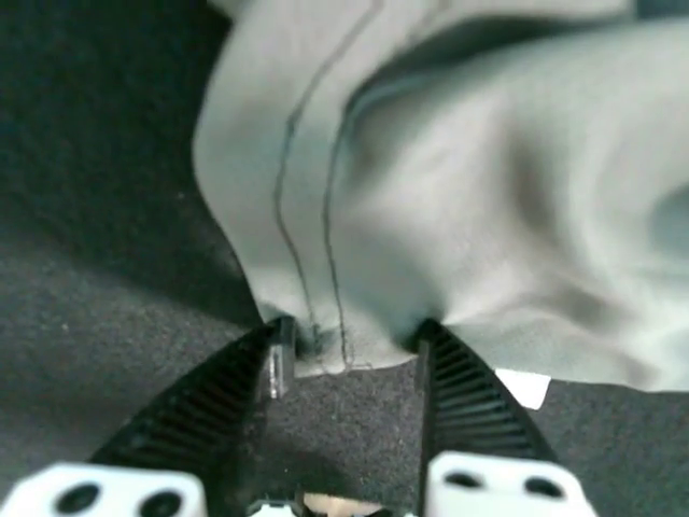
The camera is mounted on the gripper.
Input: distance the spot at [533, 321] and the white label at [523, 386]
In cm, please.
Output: 2.7 cm
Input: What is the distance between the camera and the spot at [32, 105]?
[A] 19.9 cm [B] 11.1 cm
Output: [B] 11.1 cm
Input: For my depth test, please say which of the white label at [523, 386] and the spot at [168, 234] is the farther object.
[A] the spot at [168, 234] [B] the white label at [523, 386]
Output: [B] the white label at [523, 386]
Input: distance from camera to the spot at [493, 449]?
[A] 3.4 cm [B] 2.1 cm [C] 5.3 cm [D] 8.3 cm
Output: [D] 8.3 cm
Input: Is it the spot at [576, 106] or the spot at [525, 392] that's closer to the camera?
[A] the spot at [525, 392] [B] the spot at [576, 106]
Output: [B] the spot at [576, 106]
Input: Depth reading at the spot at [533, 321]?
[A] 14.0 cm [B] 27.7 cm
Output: [A] 14.0 cm
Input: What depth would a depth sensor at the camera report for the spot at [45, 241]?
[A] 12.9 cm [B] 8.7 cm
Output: [A] 12.9 cm
